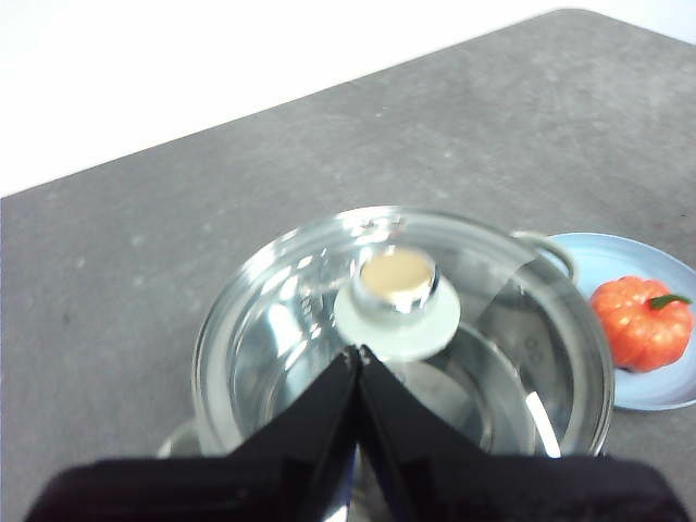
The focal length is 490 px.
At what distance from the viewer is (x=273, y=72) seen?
0.79m

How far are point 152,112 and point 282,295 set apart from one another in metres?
0.50

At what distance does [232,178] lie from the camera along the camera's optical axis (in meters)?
0.68

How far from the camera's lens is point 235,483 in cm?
5.4

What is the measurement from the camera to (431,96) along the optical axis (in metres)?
0.82

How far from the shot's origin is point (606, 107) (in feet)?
2.48

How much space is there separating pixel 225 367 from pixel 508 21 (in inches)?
39.29

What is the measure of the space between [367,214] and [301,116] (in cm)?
47.0

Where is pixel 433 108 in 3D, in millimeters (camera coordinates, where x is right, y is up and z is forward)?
(123, 246, 790)

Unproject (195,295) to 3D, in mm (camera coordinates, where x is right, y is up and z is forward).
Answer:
(-171, -36, 526)

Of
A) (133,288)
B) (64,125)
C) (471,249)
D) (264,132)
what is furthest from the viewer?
(264,132)

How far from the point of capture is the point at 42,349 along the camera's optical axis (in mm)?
484

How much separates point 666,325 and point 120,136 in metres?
0.70

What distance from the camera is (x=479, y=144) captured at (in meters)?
0.71

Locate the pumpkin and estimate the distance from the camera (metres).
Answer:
(642, 322), 0.395 metres

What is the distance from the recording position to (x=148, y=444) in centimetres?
40.8

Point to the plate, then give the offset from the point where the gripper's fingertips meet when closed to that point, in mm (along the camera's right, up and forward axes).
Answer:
(609, 255), offset (264, 37, 397)

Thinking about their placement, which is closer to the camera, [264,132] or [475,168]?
[475,168]

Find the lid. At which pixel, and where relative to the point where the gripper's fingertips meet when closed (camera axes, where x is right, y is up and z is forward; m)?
(283, 326), offset (-0.054, -0.017, 0.235)

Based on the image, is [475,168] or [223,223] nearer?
[223,223]
